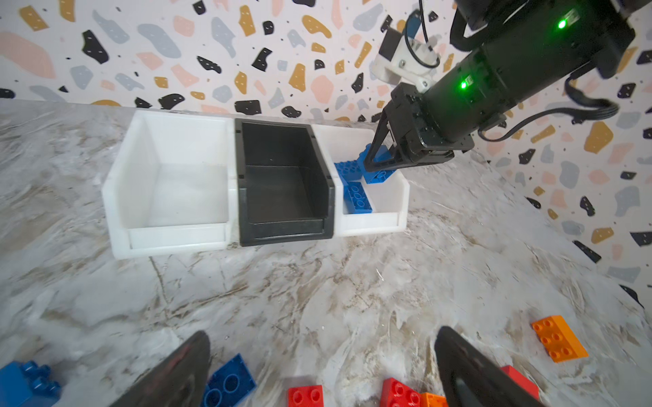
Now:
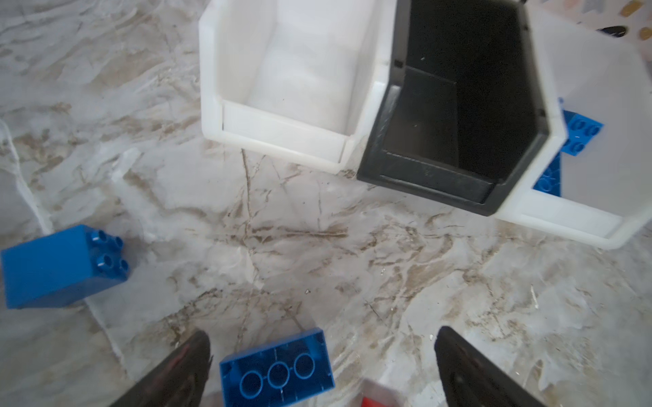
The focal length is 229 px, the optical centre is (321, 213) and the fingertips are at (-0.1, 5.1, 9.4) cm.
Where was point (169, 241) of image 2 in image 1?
[97, 350]
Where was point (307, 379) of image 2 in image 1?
[236, 391]
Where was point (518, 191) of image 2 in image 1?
[337, 218]
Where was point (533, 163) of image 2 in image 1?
[335, 201]
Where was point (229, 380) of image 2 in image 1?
out of view
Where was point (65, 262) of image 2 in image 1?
out of view
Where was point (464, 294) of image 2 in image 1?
[337, 291]
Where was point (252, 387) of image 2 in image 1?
out of view
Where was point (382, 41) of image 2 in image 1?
[230, 166]
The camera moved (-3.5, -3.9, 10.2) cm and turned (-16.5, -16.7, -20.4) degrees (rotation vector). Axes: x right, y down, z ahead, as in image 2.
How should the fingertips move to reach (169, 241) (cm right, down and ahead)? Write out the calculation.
Same point in image 1: (97, 350)
Lens distortion: small, but non-square pixels can throw off triangulation
Depth ~ 17.0 cm
Right of the camera ~ -11.3 cm
Down from the camera ~ 1.9 cm
Offset = (right, down, depth) - fingertips = (-11.3, 1.9, 17.0) - (-0.1, 5.1, 9.4) = (-11.2, -3.2, 7.6) cm
Between the fingers? no
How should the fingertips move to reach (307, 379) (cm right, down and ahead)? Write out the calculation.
Same point in image 1: (236, 391)
Lens distortion: small
Corrected for the turn = (236, 391) rotated by (16.5, 16.7, 20.4) degrees = (278, 274)
Disparity in y = 274 - 379 = -105 px
Pixels from centre = 274 - 213 = 61 px
Depth = (focal length * move down - pixels from centre * move ahead) / disparity = (229 * (-3.9) - 61 * 10.2) / (-105) = (-893.1 - 622.2) / (-105) = -1515.3 / (-105) = 14.4 cm
Right of the camera ~ -0.9 cm
Down from the camera ~ 9.7 cm
Offset = (right, down, depth) - fingertips = (-0.9, 9.7, 14.4) - (-0.1, 5.1, 9.4) = (-0.8, 4.6, 5.0) cm
Between the fingers? no
